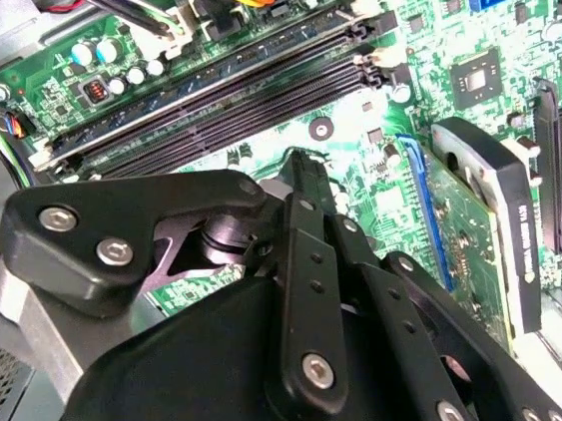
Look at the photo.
Estimate the camera's range to the point at (x=486, y=42). Report lengths in centimeters. 16.8 cm
Estimate the camera's range to the point at (x=475, y=197). Report lengths in centimeters. 13.7 cm
Estimate the camera's range to the point at (x=357, y=285). Report lengths in centimeters. 10.0 cm
Estimate the camera's range to the point at (x=214, y=244). Report lengths in centimeters. 11.1 cm
Estimate the camera's range to the point at (x=198, y=157). Report lengths in centimeters. 18.1 cm
Estimate the camera's range to the point at (x=198, y=313). Report lengths in centimeters. 7.2 cm
